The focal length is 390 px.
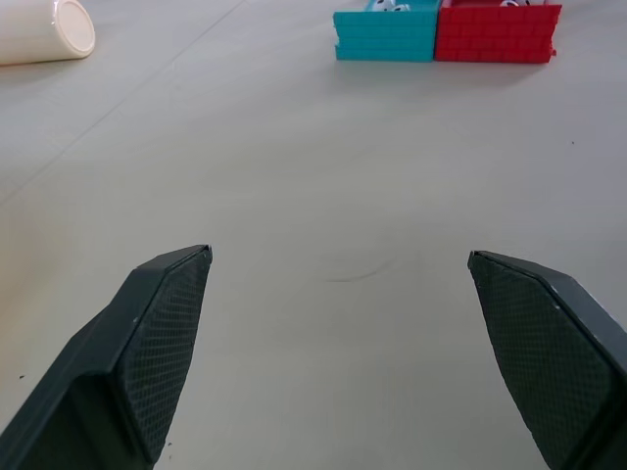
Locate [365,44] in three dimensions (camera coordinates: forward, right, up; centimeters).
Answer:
(30.6, 4.3, 15.3)

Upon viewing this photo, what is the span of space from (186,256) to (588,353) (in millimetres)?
77

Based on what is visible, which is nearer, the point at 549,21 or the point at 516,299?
the point at 516,299

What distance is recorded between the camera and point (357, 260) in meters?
0.174

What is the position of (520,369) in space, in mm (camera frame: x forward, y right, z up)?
(77, 42, -27)

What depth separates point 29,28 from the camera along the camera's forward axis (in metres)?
0.399

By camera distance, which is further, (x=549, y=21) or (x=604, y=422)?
(x=549, y=21)

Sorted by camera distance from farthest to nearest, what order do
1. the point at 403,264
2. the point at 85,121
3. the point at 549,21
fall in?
the point at 85,121 > the point at 549,21 > the point at 403,264

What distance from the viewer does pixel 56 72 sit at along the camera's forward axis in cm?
43.8

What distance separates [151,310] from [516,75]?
11.11 inches

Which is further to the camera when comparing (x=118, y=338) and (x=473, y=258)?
(x=473, y=258)

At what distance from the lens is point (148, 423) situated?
6.4cm

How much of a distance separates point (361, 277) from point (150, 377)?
0.113m

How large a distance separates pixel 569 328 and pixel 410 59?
0.282 m

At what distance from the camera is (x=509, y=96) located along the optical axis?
24.4 centimetres

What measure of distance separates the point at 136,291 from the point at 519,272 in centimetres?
7.5

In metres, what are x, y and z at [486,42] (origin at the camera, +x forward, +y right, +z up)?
(0.268, 0.122, 0.136)

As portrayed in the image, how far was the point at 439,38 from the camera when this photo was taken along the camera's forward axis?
280 millimetres

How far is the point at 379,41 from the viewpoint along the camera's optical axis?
300mm

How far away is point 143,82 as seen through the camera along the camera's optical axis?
370 millimetres

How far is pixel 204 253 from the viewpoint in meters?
0.095

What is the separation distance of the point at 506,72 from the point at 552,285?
24.5cm

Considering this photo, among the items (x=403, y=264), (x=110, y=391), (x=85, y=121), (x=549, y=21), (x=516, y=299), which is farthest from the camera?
(x=85, y=121)
